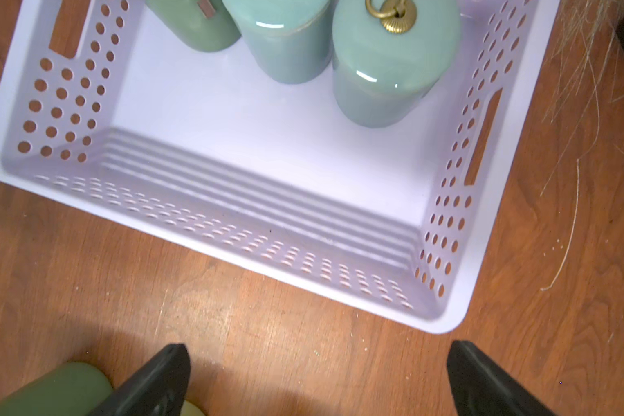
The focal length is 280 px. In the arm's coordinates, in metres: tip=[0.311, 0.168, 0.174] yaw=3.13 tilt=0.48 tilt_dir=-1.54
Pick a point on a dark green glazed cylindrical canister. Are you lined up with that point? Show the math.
Dark green glazed cylindrical canister: at (172, 18)
Where the gripper would land: (324, 291)
Error right in the image ~ -0.118 m
Error up in the image ~ 0.185 m
Image right, in the arm's axes = (cos(yaw), sin(yaw)) = (cos(3.13), sin(3.13)) = (-1.000, 0.012)
Image up, in the arm's axes = (-sin(yaw), cos(yaw)) = (-0.012, -1.000)
Move = error right * image right + error up * image up = -0.118 * (-1.000, 0.012) + 0.185 * (-0.012, -1.000) = (0.116, -0.186) m
Goal = tip + move = (0.311, 0.168) + (0.116, -0.186) = (0.427, -0.018) m
Distance to move = sqrt(0.116**2 + (-0.186)**2) = 0.219 m
Lined up (within 0.02 m)? 0.219 >= 0.02, so no
